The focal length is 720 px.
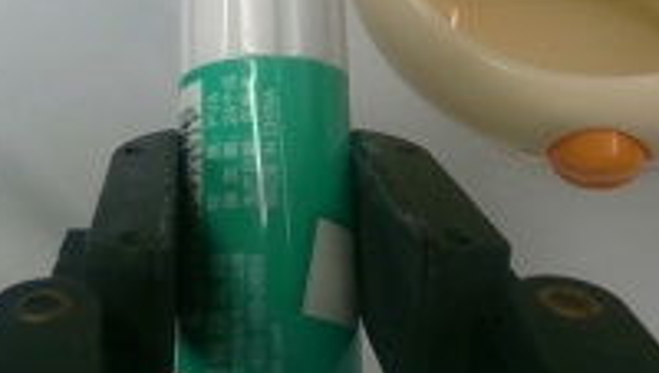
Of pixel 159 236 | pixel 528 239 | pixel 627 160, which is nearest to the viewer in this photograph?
pixel 159 236

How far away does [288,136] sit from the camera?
9.2 centimetres

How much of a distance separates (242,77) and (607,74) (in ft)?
0.516

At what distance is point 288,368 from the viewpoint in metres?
0.087

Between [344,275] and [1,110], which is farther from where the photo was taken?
[1,110]

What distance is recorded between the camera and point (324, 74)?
97 mm

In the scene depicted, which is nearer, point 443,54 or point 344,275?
point 344,275

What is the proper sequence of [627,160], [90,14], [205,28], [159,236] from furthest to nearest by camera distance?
[90,14] → [627,160] → [205,28] → [159,236]

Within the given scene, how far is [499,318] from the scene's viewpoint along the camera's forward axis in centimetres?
7.6

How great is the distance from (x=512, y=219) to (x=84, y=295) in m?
0.178

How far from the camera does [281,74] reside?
94 mm

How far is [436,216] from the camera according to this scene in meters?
0.081

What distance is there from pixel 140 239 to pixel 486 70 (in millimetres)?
81

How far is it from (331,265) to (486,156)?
0.486 ft

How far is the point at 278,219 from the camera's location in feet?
0.294

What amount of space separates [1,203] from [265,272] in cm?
24.0

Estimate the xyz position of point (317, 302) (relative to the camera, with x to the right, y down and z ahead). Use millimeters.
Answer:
(-2, 14, 90)

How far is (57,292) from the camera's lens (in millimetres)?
70

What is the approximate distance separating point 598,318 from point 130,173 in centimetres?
5.4

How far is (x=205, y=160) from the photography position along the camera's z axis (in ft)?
0.302

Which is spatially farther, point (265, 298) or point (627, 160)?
point (627, 160)

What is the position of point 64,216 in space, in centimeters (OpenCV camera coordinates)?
(-10.7, 1.2, 27.9)

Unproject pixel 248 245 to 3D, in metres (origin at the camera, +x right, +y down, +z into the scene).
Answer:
(-0.010, 0.007, 0.089)
